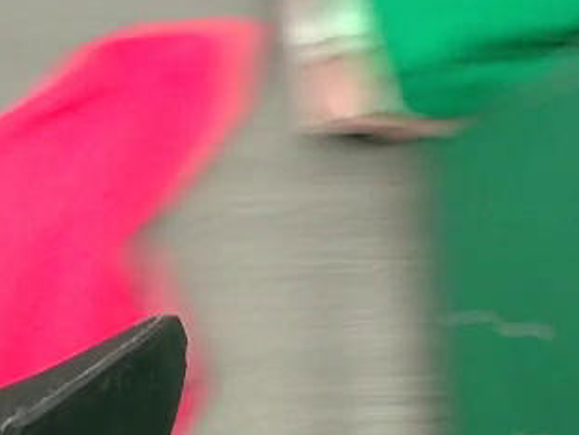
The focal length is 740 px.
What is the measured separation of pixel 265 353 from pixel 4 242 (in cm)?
16.7

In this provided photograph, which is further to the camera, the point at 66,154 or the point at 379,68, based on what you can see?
the point at 66,154

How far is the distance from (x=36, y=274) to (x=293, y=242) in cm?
14.7

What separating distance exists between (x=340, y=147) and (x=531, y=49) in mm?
137

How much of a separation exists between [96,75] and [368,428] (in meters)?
0.29

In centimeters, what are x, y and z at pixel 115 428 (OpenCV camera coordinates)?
(-2.7, 3.3, 11.9)

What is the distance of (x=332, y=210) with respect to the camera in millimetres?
458

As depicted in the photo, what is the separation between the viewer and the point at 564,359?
1.045 ft

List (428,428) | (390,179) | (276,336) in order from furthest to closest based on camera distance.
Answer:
(390,179)
(276,336)
(428,428)

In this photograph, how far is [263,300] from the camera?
435 mm

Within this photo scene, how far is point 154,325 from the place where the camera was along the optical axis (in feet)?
0.46

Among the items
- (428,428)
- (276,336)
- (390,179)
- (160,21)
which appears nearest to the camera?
(428,428)

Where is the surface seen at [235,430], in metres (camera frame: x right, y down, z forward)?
(-0.029, 0.115, 0.402)

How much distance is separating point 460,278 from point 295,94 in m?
0.18

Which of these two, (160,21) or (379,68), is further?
(160,21)

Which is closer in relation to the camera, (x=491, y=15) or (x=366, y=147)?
(x=491, y=15)

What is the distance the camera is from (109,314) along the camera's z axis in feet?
1.37

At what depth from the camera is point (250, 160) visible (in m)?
0.48

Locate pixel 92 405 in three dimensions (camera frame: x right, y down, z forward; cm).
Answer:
(-2.8, 2.8, 11.2)

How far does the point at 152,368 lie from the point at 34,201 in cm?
35.5

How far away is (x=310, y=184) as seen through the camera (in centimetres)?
46.8

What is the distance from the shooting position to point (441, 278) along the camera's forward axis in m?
0.42

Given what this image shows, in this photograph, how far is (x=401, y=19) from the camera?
42.8cm
